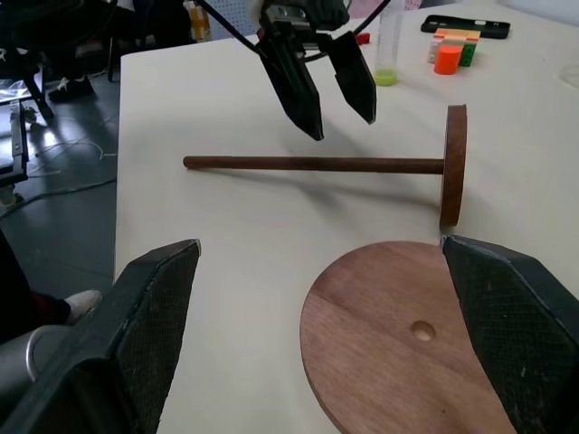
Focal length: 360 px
What is the range offset of the spot at pixel column 464, row 297 behind the spot at pixel column 559, row 297? -> Around 26 mm deeper.
camera to the spot at pixel column 309, row 86 distance pls -> Maybe 238 mm.
I'd like the distance from the camera to the spot at pixel column 394, row 317. -> I'd estimate 204 mm.
What depth would a depth sensor at the camera report for the spot at pixel column 473, row 68? -> About 507 mm.
